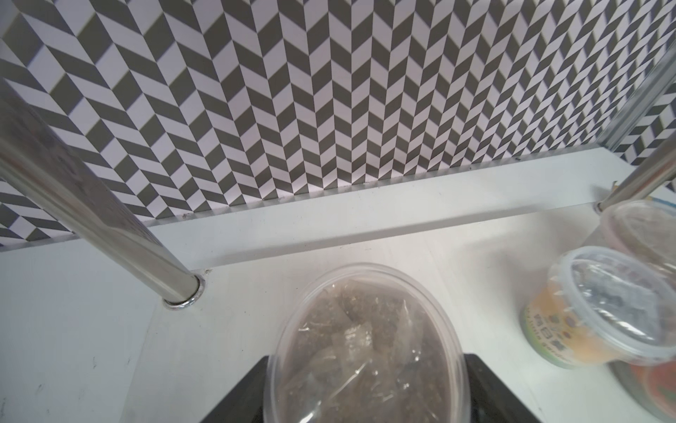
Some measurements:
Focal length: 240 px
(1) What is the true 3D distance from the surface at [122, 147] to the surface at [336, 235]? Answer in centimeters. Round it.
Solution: 27cm
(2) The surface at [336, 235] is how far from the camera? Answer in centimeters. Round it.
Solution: 34cm
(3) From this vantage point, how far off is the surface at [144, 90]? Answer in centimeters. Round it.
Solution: 25cm
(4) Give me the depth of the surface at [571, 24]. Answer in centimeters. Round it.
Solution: 33cm
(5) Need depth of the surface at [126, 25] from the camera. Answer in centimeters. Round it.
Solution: 21cm
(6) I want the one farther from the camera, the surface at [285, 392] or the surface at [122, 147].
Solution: the surface at [122, 147]
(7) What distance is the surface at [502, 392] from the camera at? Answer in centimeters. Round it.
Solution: 7cm
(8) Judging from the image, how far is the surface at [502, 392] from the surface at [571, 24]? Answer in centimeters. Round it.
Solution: 48cm
